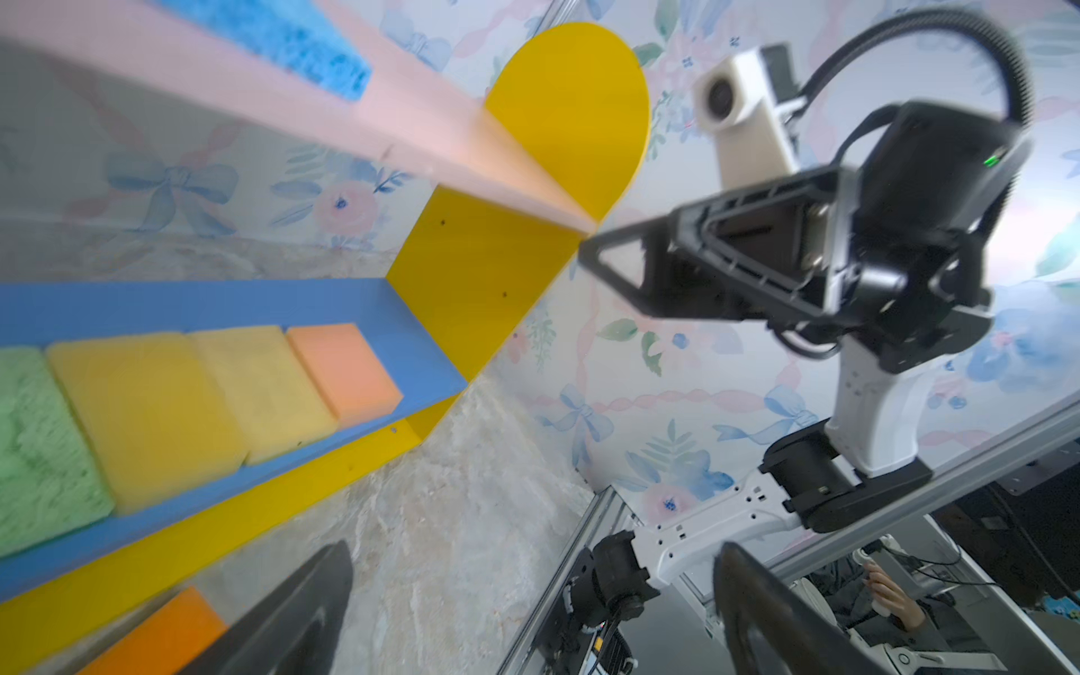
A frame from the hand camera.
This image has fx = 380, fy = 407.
What's the distance from my viewpoint to the dull yellow sponge at (283, 415)? -> 30.6 centimeters
Find the true width of the orange sponge at (361, 395). -> 6.8 centimeters
How much length does the orange sponge at (361, 395) have? -> 10.3 centimeters
Measure the dull yellow sponge at (283, 415) for me, longest side. -> 11.6 centimeters
